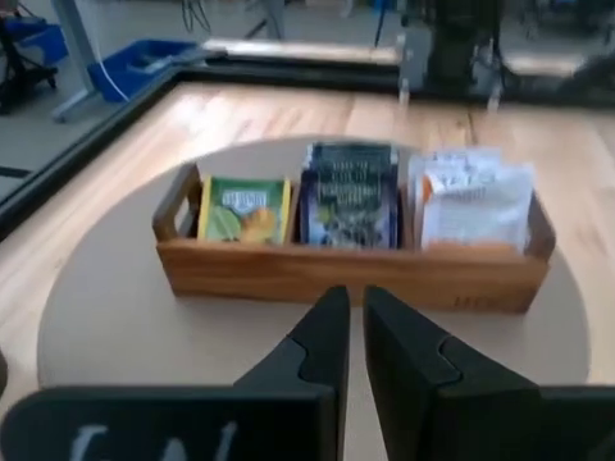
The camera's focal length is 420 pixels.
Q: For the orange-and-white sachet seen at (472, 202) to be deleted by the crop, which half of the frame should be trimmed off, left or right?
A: Right
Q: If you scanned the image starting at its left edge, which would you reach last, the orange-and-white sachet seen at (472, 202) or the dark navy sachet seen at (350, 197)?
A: The orange-and-white sachet
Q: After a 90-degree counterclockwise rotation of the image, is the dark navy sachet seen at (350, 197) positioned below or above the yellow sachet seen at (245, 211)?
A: Above
